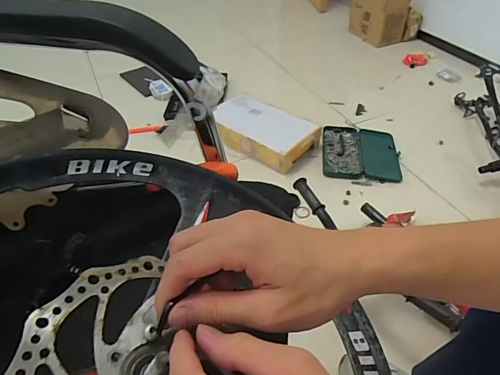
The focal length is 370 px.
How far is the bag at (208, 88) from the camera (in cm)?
41.4
